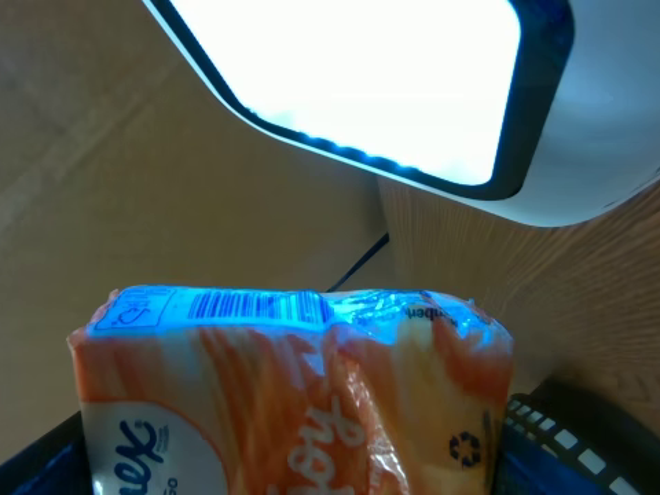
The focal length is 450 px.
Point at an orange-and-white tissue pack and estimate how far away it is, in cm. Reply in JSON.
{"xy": [264, 392], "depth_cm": 6.7}
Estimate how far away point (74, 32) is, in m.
0.170
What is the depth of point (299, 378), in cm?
6.6
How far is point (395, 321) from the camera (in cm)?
6.9
